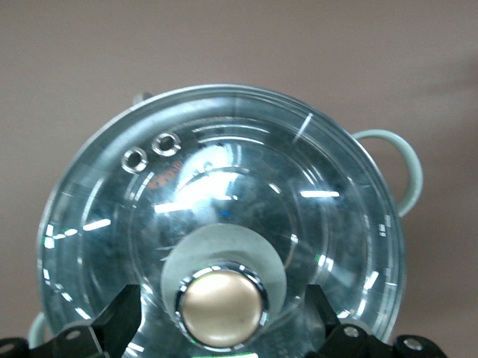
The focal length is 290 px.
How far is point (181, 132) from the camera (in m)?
0.202
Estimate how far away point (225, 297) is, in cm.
13.7
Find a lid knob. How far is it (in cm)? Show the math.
Position in the image: (222, 307)
Opposite edges: (186, 329), (256, 287)
Apparent size = sqrt((256 - 186)^2 + (329 - 287)^2) = 82 px
Physical size: about 3.9 cm
Depth = focal length * physical size / apparent size = 290 * 3.9 / 82 = 13.8 cm
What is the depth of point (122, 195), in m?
0.210
